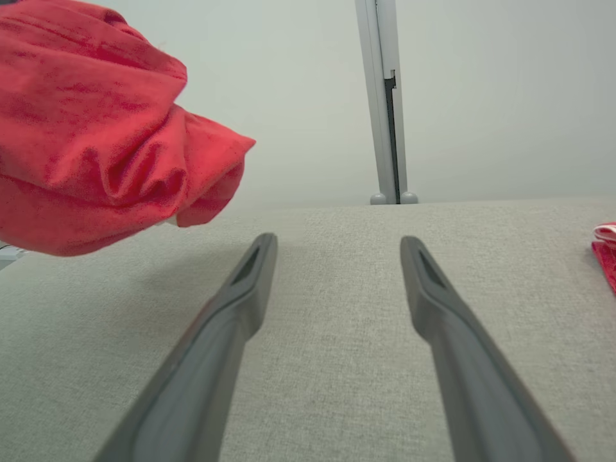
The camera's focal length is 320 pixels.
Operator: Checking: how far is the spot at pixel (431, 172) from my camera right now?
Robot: Approximately 65.1cm
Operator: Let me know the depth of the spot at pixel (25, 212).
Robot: Approximately 21.5cm
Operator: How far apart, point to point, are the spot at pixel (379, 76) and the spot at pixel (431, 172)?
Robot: Approximately 22.4cm
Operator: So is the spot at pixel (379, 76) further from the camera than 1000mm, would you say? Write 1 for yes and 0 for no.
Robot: 0
